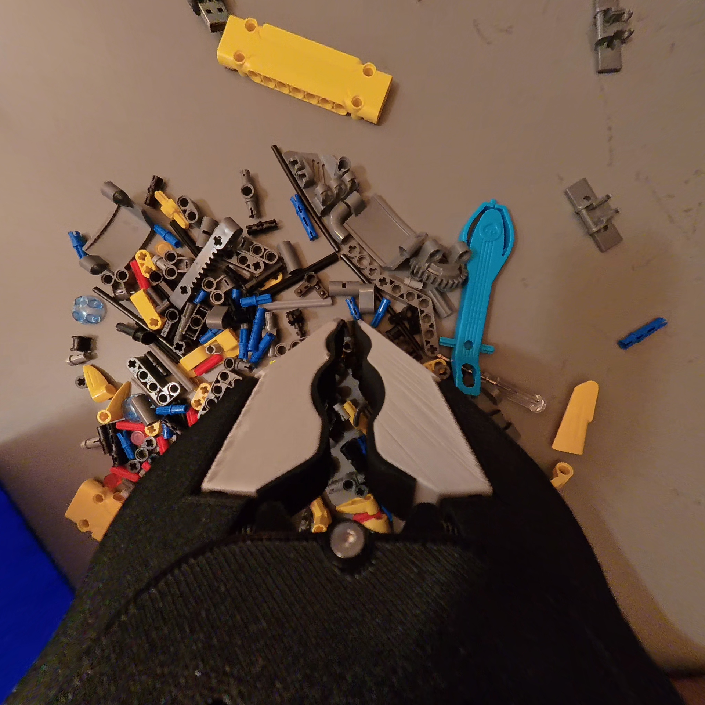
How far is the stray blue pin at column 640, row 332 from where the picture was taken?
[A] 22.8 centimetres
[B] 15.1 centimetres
B

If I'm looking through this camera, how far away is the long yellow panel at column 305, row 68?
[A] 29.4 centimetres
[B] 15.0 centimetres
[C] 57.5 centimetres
B

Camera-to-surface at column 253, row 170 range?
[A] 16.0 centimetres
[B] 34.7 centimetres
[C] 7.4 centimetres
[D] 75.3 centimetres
A

